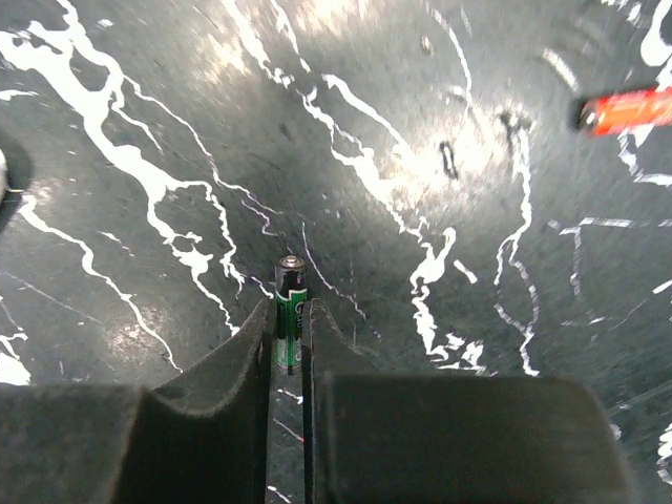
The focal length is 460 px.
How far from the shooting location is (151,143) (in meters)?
0.14

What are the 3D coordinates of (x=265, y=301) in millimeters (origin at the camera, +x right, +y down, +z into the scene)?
(-22, 15, 139)

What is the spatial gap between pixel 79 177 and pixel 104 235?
20 mm

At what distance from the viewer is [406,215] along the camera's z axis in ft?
0.50

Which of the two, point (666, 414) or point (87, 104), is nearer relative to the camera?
point (87, 104)

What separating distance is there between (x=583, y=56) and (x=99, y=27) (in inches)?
5.56

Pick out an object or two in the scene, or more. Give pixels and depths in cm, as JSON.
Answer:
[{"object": "red-orange battery", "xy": [664, 103], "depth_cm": 13.7}, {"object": "green battery", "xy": [291, 310], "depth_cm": 13.8}]

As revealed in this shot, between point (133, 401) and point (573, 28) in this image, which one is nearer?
point (133, 401)

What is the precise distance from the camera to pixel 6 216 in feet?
0.47

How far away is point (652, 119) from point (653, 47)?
0.02 meters

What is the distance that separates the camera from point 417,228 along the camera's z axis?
0.15m

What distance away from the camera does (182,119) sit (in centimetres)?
13.6

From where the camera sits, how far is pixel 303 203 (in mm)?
149

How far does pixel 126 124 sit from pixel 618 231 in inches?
6.54

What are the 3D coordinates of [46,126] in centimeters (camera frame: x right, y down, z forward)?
(-8.8, -3.8, 13.4)

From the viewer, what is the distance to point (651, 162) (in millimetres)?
152

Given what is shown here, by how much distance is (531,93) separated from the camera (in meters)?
0.14

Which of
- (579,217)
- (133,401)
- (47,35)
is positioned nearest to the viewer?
(133,401)
